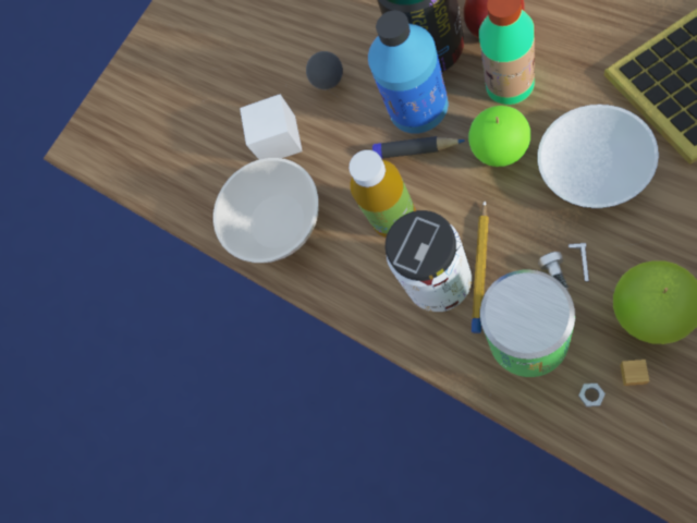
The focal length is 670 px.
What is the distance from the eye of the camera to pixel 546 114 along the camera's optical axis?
2.300ft

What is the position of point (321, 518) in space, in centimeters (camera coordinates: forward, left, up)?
(144.2, 5.8, -55.6)

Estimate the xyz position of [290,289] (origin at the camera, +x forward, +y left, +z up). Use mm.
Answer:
(718, 63, -30)

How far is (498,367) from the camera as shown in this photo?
2.085ft

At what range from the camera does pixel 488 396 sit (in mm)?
630

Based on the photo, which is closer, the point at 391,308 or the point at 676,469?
the point at 676,469

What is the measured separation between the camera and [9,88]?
6.861ft

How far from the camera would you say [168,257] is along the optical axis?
1747 mm

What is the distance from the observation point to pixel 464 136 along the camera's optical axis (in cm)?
71.8

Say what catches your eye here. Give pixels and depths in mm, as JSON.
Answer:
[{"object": "cube", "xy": [270, 129], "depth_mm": 729}, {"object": "nut", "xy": [595, 388], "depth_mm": 599}, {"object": "bottle", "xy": [407, 73], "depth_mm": 635}, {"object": "bowl", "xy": [266, 210], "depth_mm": 751}]

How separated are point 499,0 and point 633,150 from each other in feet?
0.66

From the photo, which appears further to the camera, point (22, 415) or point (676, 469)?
point (22, 415)

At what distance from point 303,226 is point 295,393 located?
88.5 cm

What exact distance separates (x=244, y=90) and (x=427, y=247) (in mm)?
374

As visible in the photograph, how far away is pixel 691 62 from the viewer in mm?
662

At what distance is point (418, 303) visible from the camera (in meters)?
0.65

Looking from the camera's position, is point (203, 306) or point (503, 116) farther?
point (203, 306)

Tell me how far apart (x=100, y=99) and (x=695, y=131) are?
703 millimetres
